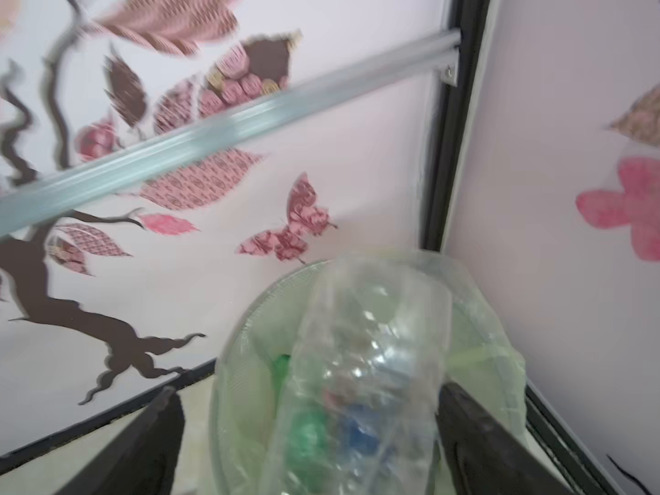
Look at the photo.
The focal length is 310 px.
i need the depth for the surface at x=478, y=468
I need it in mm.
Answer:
82 mm
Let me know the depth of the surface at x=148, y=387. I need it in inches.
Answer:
23.7 in
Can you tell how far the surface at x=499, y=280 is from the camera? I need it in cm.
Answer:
54.3 cm
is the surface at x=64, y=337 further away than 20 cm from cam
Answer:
yes
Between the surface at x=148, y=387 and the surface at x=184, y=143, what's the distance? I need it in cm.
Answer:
51.0 cm
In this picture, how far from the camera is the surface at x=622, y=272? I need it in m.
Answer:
0.349 m
